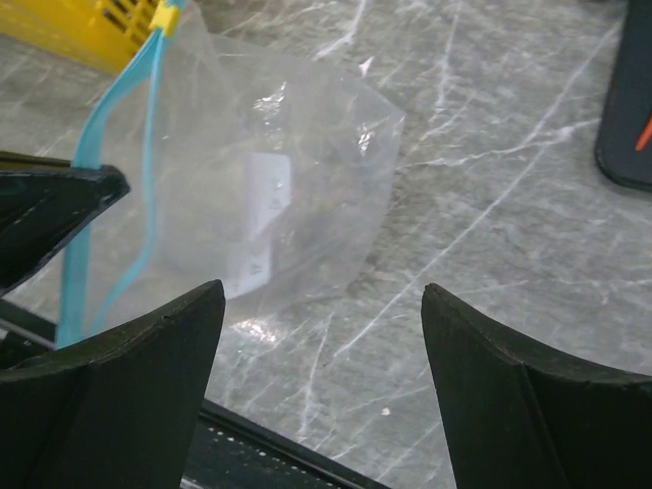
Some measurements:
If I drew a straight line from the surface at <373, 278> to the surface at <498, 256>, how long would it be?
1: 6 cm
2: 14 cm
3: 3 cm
2
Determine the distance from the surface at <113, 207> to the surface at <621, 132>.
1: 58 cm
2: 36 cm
1
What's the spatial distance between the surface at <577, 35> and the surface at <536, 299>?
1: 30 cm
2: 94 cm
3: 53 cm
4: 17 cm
1
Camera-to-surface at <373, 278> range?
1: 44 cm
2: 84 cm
1
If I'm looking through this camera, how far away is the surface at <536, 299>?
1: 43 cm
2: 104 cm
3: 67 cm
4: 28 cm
1
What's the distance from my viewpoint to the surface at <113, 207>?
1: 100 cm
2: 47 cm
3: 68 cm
2
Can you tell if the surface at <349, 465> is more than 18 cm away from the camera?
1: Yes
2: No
1
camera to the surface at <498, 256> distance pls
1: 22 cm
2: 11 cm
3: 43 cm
3
